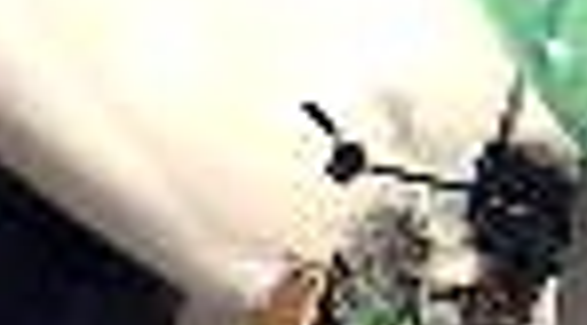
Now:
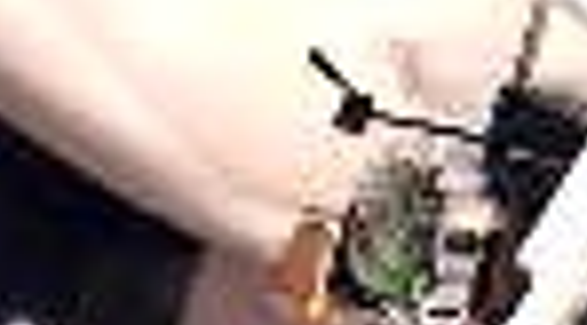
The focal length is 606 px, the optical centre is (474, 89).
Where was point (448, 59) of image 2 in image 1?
[439, 111]
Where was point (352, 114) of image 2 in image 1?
[343, 164]
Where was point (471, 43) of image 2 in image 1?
[462, 98]
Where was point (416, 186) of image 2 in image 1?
[402, 234]
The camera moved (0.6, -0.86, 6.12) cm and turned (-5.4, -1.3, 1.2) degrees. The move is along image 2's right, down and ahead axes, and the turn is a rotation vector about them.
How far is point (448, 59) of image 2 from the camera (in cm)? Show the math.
Same point in image 1: (439, 111)
Lens distortion: small
Corrected for the turn = (439, 111) rotated by (5.4, 1.3, -1.2) degrees = (453, 54)
Shift in x = 453 - 448 = 5 px, too small to triangulate
Estimated depth ≈ 125.5 cm
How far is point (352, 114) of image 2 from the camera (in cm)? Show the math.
Same point in image 1: (343, 164)
Lens distortion: small
Corrected for the turn = (343, 164) rotated by (5.4, 1.3, -1.2) degrees = (359, 109)
Shift in x = 359 - 352 = 7 px, too small to triangulate
Estimated depth ≈ 131.7 cm
